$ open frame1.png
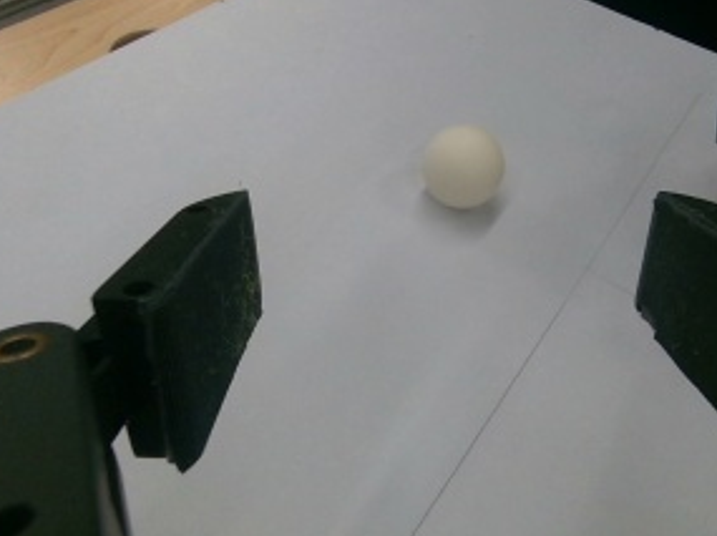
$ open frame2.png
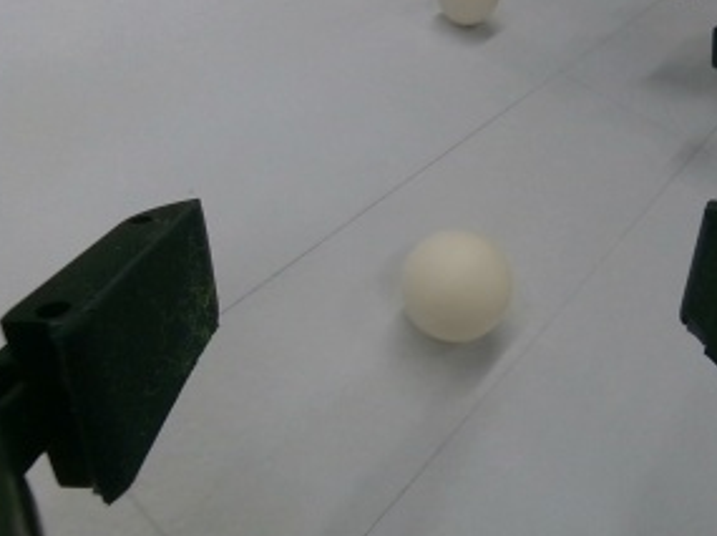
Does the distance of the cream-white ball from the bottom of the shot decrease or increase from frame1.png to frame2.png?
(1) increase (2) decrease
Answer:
2
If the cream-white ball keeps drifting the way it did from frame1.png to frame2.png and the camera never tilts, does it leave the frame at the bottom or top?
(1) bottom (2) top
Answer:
1
